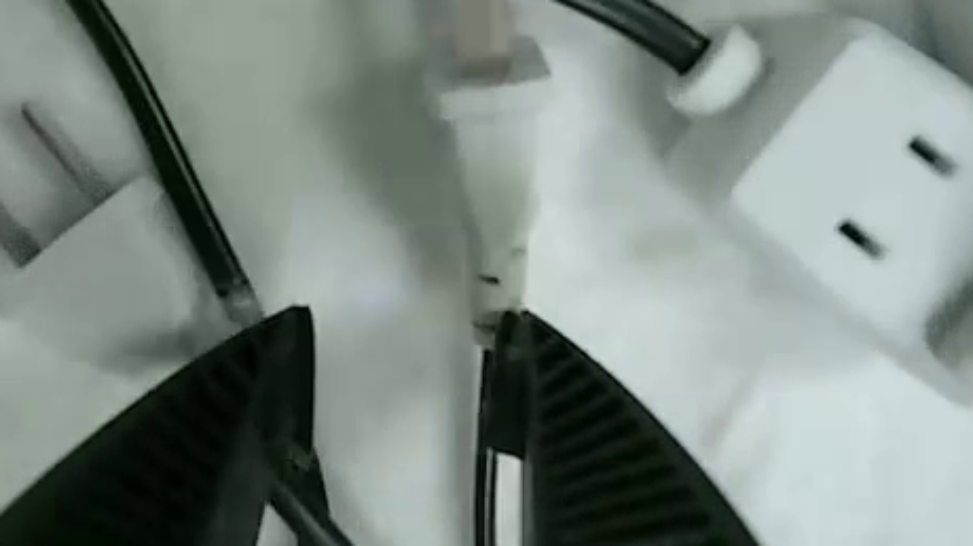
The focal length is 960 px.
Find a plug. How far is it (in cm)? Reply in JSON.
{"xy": [117, 288], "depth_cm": 12.6}
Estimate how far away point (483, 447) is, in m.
0.144
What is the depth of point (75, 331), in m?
0.130
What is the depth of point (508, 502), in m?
0.148
